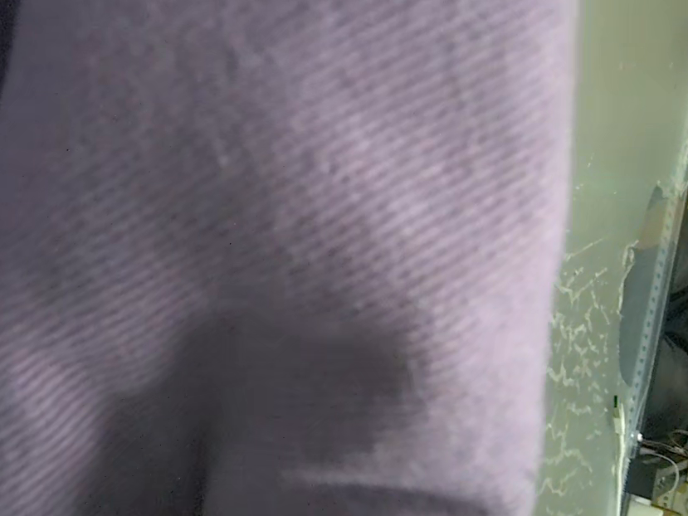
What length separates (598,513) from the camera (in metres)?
0.51

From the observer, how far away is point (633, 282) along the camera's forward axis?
47.2 centimetres

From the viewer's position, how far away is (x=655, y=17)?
0.41 metres

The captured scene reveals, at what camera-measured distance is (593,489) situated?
481 mm

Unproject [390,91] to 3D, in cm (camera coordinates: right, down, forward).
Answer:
(0.4, -1.4, 5.3)

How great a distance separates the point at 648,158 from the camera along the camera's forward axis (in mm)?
454

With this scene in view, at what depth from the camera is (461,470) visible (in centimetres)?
6.3

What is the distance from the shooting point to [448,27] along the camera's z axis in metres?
0.05

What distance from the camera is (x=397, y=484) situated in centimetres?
6.3

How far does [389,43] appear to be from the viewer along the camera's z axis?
0.05 m
